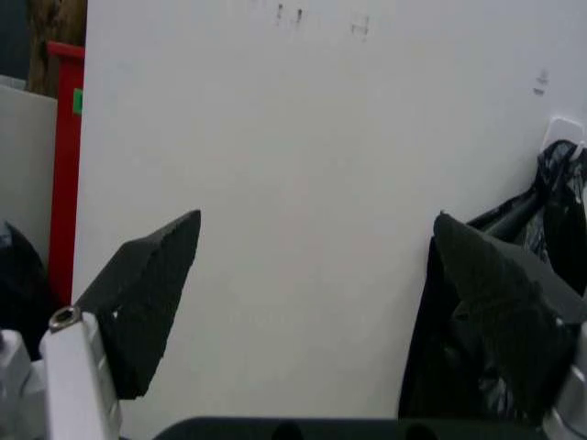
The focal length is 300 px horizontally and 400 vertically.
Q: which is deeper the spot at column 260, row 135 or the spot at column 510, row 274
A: Probably the spot at column 260, row 135.
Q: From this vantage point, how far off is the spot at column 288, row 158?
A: 0.49 meters, roughly.
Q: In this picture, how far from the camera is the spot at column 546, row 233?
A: I'd estimate 0.45 meters.
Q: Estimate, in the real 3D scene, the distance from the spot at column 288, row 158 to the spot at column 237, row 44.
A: The distance is about 0.16 meters.
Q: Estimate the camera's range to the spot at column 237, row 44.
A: Estimated at 0.47 meters.
